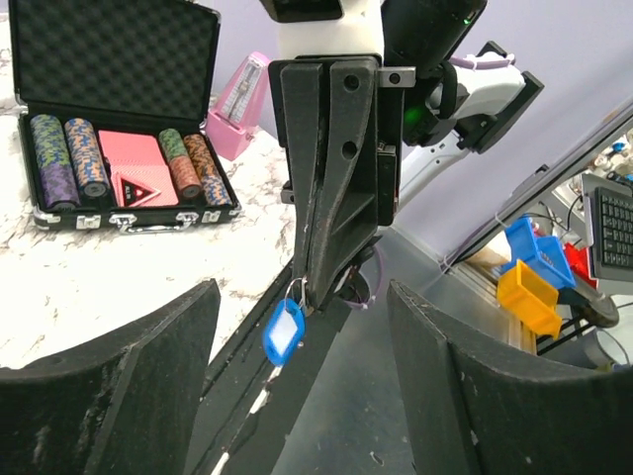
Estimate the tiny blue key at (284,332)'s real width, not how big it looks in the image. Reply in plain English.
Best guess: 1.9 cm.

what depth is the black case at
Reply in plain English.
It's about 63.9 cm away.

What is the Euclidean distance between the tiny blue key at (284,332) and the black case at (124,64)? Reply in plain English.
It comes to 64.0 cm.

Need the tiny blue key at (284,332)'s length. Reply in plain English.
Approximately 3.1 cm.

